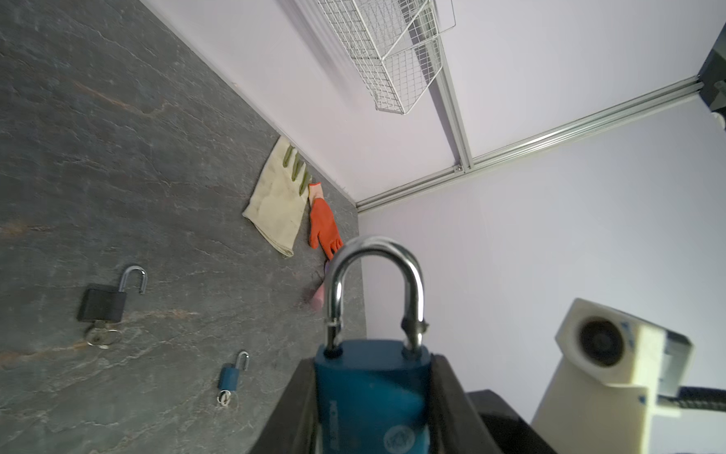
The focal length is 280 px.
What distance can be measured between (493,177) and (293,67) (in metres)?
0.634

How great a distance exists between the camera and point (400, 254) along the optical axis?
0.277 feet

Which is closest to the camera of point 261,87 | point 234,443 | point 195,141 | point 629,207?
point 234,443

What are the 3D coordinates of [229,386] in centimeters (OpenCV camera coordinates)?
(-17.9, 19.9, 37.9)

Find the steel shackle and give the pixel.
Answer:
(375, 290)

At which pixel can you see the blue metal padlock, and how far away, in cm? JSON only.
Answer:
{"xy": [370, 401], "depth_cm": 8.2}

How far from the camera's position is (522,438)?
0.470 ft

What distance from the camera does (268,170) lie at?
0.565m

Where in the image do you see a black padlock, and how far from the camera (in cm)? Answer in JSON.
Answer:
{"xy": [102, 304], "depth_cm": 28.0}

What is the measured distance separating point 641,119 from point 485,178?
40.1 centimetres

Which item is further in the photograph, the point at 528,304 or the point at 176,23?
the point at 528,304

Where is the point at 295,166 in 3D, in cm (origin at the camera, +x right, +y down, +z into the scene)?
(-16.1, -13.6, 65.8)

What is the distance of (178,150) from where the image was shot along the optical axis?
40.9 cm

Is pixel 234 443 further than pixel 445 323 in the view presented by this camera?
No

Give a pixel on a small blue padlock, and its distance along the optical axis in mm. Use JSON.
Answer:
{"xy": [229, 378], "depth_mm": 381}

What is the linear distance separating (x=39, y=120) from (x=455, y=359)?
829 millimetres

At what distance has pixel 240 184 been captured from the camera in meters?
0.502

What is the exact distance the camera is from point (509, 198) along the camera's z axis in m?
0.799

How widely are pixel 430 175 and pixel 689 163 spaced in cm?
61.5

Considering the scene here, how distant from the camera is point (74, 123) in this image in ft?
1.001

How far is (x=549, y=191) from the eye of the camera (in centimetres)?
75.6
